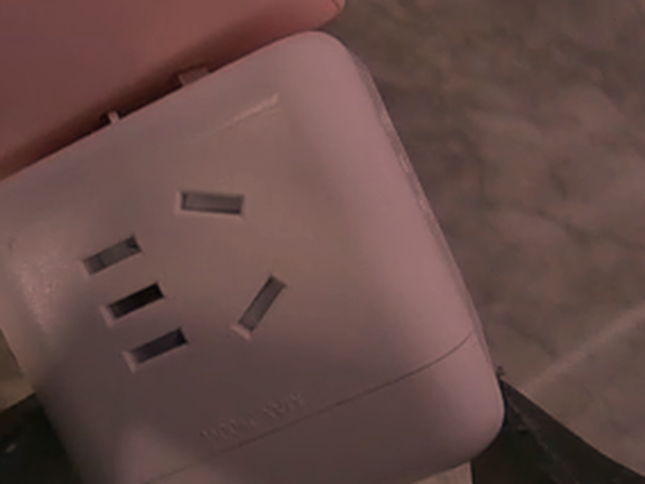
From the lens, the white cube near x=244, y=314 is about 0.111 m away.
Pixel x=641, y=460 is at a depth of 0.186 m.
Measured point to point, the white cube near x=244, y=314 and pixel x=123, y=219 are 0.019 m apart.
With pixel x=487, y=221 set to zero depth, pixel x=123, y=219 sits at -0.058 m.
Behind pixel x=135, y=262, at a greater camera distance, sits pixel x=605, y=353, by 0.066 m.
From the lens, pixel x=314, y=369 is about 0.112 m away.
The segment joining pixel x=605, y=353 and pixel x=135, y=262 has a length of 0.105 m.
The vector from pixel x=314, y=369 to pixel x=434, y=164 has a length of 0.065 m.
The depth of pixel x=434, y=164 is 0.165 m.
